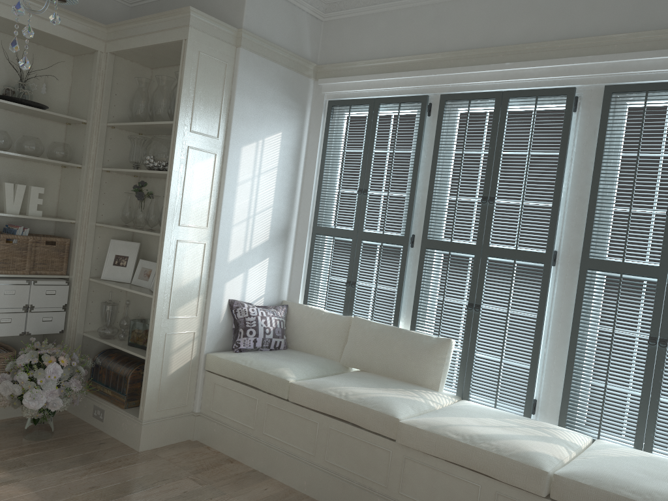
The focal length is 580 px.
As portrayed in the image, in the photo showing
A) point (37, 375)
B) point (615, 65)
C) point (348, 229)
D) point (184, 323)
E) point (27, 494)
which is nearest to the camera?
point (27, 494)

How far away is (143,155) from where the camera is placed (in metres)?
3.94

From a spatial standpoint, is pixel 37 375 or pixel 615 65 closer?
pixel 615 65

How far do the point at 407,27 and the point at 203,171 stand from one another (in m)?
1.74

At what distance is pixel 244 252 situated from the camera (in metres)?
4.16

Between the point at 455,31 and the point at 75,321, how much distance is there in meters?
3.37

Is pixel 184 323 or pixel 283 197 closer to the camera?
pixel 184 323

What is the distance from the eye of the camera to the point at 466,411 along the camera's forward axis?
3242mm

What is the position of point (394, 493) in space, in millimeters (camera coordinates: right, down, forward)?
(316, 1274, 3033)

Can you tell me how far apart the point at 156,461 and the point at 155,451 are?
16 centimetres

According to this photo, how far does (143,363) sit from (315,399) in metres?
1.33

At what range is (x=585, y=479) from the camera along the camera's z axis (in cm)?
249

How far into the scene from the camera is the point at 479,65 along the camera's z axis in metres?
3.66

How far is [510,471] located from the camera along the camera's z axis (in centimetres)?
264

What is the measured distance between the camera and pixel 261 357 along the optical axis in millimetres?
3916

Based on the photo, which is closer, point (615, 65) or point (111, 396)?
point (615, 65)

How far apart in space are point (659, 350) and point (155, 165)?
322 centimetres

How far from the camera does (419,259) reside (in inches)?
152

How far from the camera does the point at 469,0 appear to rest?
3.77 meters

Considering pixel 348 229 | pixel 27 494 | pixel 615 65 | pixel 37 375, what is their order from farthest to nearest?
pixel 348 229 > pixel 37 375 > pixel 615 65 > pixel 27 494

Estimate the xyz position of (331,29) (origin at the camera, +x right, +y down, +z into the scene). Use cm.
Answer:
(-2, -171, 447)

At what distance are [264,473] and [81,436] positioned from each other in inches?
49.7

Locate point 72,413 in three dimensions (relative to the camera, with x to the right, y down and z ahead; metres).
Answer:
(-1.90, 1.18, 4.19)
